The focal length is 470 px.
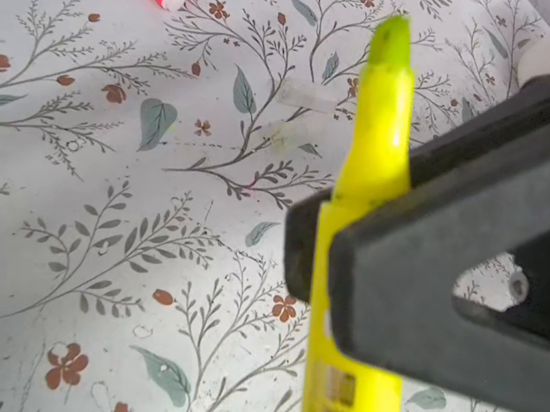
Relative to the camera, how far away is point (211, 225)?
0.796ft

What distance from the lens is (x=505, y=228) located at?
61 mm

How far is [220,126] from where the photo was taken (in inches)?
10.59

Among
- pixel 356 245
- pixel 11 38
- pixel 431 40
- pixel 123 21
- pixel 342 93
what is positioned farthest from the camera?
pixel 431 40

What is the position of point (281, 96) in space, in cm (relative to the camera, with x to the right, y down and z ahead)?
(0.3, -6.5, 29.8)

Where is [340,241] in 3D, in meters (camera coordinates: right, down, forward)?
(0.008, 0.004, 0.061)

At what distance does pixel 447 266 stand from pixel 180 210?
191 mm

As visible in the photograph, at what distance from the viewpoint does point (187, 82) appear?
0.271 metres

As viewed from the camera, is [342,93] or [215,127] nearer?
[215,127]

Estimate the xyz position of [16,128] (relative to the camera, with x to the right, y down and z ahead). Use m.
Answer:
(-0.122, -0.034, 0.219)

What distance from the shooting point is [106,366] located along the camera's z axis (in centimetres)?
19.7

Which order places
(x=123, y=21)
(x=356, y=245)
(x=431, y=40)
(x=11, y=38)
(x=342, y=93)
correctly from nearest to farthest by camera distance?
(x=356, y=245), (x=11, y=38), (x=123, y=21), (x=342, y=93), (x=431, y=40)

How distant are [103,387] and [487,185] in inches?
7.12

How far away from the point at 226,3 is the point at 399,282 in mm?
286

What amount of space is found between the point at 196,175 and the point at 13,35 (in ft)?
0.368

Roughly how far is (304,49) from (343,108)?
4.8 cm

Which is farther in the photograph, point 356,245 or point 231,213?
point 231,213

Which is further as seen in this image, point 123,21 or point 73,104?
point 123,21

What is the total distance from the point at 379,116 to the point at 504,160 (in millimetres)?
18

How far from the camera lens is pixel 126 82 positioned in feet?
0.830

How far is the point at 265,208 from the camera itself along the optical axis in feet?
0.854

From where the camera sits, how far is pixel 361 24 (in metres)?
0.363

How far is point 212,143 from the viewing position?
0.262 m
